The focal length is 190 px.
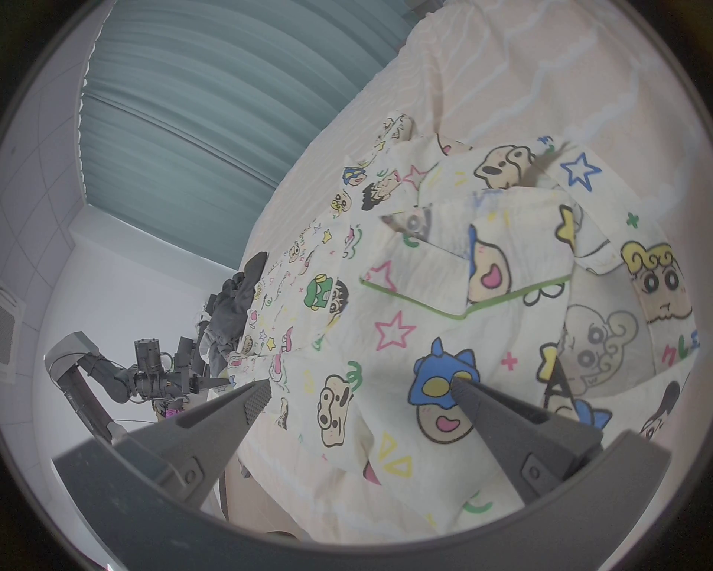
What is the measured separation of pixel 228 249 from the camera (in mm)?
2169

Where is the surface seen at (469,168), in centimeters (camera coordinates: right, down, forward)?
(7.9, -8.0, 10.9)

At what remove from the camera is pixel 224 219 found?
5.850 feet

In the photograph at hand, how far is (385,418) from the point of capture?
0.09 meters

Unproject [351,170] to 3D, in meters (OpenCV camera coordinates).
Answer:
(-0.006, -0.171, 0.263)

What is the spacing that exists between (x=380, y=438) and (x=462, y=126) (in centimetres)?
28.4

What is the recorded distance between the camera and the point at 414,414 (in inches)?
3.42

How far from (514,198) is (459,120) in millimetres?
158

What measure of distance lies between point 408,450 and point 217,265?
2990 mm

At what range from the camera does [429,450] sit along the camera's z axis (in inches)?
2.75

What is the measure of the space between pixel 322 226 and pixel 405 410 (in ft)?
0.93

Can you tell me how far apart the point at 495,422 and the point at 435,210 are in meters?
0.13

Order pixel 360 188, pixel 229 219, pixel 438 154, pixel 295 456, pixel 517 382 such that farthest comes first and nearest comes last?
1. pixel 229 219
2. pixel 360 188
3. pixel 295 456
4. pixel 438 154
5. pixel 517 382

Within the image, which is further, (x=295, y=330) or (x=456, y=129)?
(x=295, y=330)

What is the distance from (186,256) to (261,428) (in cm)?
282.1

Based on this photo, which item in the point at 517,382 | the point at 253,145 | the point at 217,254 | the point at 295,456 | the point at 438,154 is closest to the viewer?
the point at 517,382

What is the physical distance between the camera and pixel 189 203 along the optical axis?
1.52m

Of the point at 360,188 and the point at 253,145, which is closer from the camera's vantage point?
the point at 360,188

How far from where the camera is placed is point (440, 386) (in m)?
0.09

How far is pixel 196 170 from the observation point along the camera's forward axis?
1.26 m

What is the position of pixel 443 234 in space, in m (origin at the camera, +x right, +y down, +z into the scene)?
(0.057, -0.033, 0.117)

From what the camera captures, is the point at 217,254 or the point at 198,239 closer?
the point at 198,239

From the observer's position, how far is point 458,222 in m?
0.11
